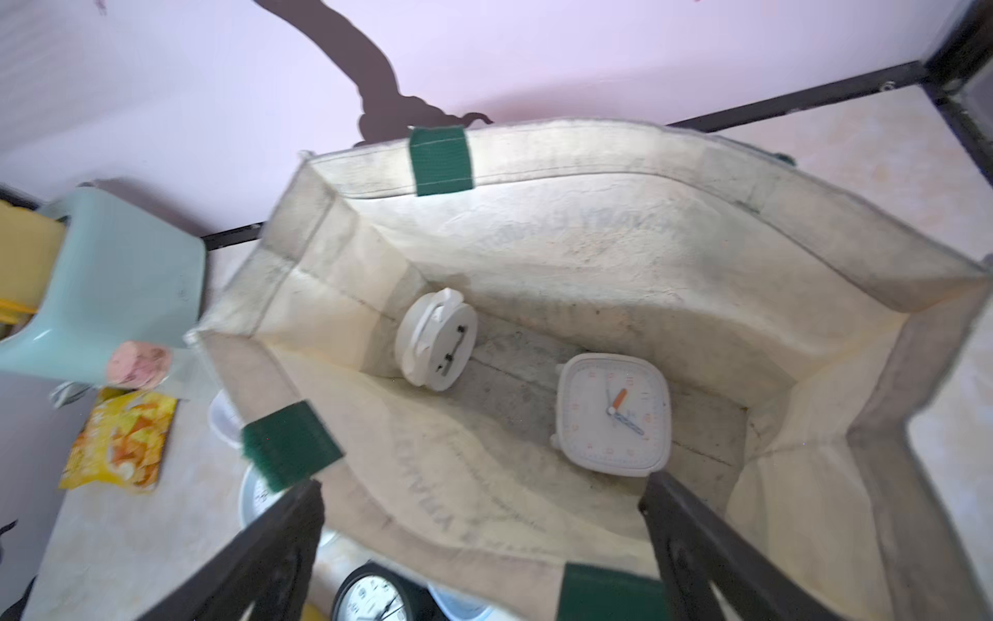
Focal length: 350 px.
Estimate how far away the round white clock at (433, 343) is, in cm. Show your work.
Actual size ≈ 8.8 cm
Edges: (413, 384), (459, 292)
Size in pixels = sqrt((459 - 413)^2 + (384 - 292)^2) = 103 px
Distance = focal length * actual size / size in pixels = 350 * 8.8 / 103 = 29.9 cm
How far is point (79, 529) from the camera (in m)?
0.470
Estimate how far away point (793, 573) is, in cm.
15.4
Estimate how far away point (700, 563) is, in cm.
7.4
